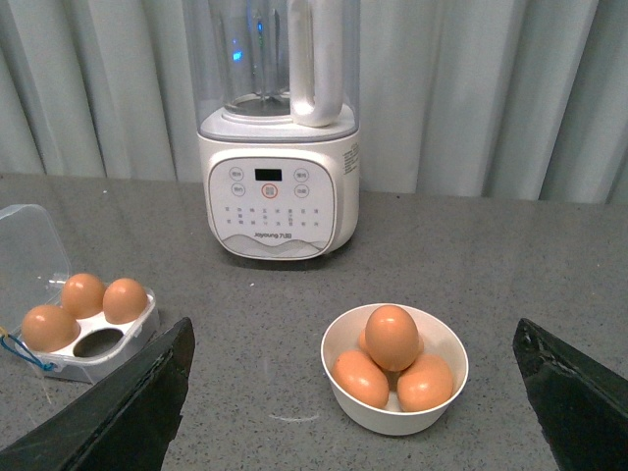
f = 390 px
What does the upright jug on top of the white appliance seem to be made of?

Clear glass or plastic

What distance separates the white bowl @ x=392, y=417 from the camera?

279 millimetres

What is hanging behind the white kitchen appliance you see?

A pale grey curtain

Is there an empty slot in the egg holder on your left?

Yes, one slot is empty.

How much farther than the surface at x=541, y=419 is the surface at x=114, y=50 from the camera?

541 millimetres

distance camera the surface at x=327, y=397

338 millimetres

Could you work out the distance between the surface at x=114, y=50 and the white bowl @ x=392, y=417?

679 millimetres

